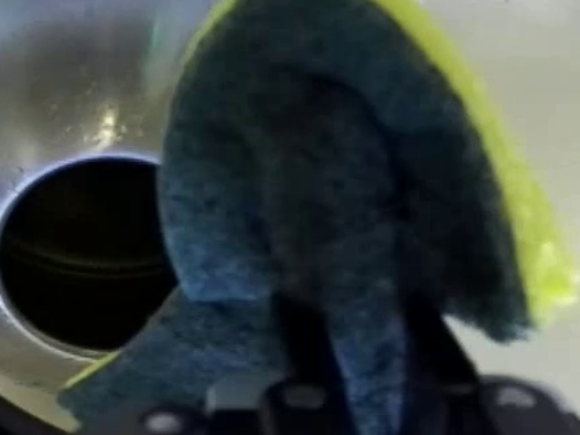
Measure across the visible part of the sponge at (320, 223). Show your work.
Actual size ≈ 6.2 cm
Edge pixels: (160, 160), (550, 315)
Size in pixels = sqrt((550 - 160)^2 + (315 - 160)^2) = 420 px
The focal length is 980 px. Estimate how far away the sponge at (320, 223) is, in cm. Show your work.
Depth = focal length * actual size / size in pixels = 980 * 6.2 / 420 = 14.5 cm
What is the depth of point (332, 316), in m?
0.146
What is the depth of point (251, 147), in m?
0.150
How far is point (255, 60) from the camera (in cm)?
14.5
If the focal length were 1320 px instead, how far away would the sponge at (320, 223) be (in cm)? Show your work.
Depth = focal length * actual size / size in pixels = 1320 * 6.2 / 420 = 19.5 cm
